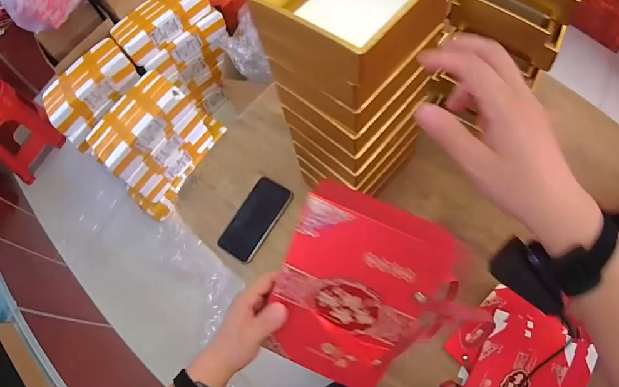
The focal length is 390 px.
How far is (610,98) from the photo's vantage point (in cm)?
144.7

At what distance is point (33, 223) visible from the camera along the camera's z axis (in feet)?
5.71

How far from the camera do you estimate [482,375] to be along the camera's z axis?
539mm

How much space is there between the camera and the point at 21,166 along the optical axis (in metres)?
1.80

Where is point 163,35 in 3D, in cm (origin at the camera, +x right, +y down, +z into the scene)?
(-55.2, -58.8, 128.1)

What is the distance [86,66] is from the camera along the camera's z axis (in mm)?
1212

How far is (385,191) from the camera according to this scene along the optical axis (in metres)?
0.72

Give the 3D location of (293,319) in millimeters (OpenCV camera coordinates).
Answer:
(-15, 118, 349)

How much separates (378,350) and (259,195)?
0.44 m

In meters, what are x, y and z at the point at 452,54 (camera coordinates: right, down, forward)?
(0.093, -0.092, 0.229)

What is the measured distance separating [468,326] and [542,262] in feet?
1.35

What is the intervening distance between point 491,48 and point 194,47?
140.2 centimetres

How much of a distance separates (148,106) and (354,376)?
1.15 metres

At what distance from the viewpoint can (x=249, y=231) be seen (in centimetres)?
70.4

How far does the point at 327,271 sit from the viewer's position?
327 millimetres

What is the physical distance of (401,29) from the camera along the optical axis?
28.9 cm
